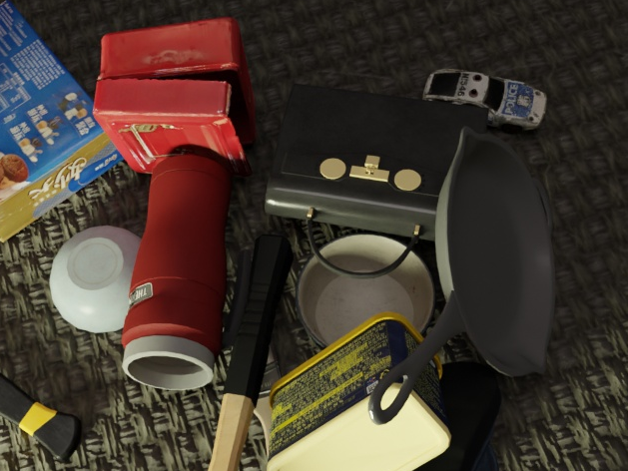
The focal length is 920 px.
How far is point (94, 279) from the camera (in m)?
0.83
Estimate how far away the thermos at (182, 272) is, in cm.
81.2
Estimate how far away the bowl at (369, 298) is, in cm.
78.7
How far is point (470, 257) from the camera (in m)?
0.68
